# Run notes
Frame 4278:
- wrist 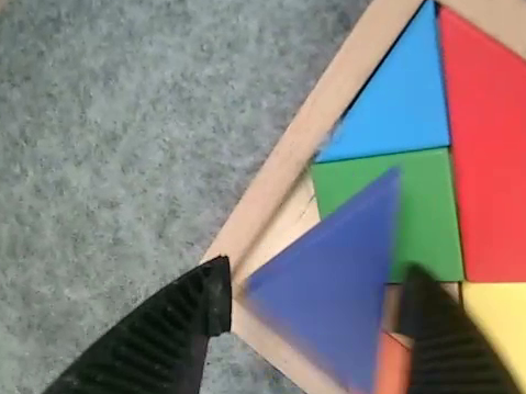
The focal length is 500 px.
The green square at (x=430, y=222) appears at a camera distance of 0.136 meters.
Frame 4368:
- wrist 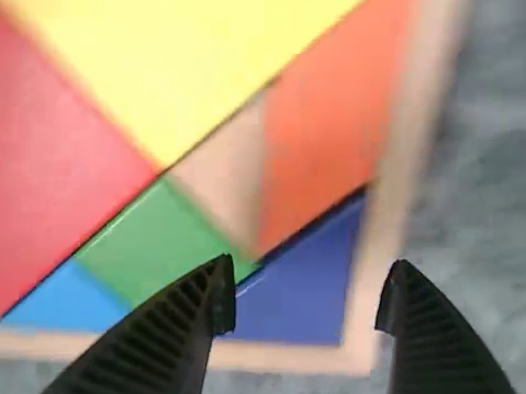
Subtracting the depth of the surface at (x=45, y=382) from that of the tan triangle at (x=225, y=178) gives -0.038 meters.
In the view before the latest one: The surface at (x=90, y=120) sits 0.162 meters from the camera.
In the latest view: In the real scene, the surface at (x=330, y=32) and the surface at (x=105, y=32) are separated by 0.055 meters, point to point.
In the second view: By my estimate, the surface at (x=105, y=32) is 0.122 meters from the camera.
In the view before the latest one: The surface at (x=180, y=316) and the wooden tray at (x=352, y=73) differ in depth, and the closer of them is the surface at (x=180, y=316).
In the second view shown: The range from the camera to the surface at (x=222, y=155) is 0.133 meters.
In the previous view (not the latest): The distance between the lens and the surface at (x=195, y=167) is 0.159 meters.
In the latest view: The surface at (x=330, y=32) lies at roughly 0.119 meters from the camera.
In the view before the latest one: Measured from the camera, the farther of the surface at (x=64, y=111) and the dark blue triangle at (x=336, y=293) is the surface at (x=64, y=111).
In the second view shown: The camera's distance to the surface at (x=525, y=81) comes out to 0.126 meters.
